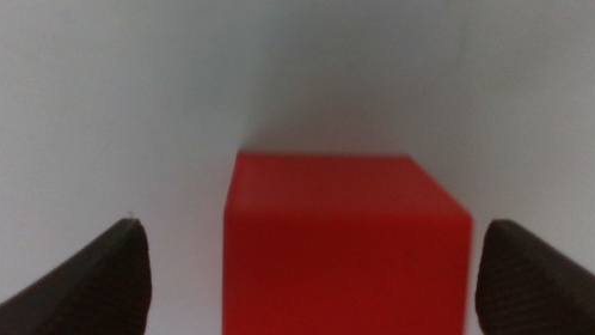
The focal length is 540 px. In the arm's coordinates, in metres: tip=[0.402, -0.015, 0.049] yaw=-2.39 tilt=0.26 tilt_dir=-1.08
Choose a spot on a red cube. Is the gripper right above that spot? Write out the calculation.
Red cube: pixel (344, 239)
Where the gripper would land: (309, 268)
Offset right in the picture ≈ 0.006 m
Offset up in the picture ≈ 0.011 m
Picture right, in the arm's axes = (cos(yaw), sin(yaw)) = (cos(-2.39), sin(-2.39)) = (-0.731, -0.683)
Picture up, in the arm's axes = (-sin(yaw), cos(yaw)) = (0.683, -0.731)
Move = offset right × picture right + offset up × picture up = 0.006 × (-0.731, -0.683) + 0.011 × (0.683, -0.731) = (0.003, -0.012) m
Goal = tip + move = (0.402, -0.015) + (0.003, -0.012) = (0.405, -0.027) m
Distance to move = √(0.003² + (-0.012)²) = 0.012 m
Lined up (within 0.02 m)? 0.012 < 0.02, so yes
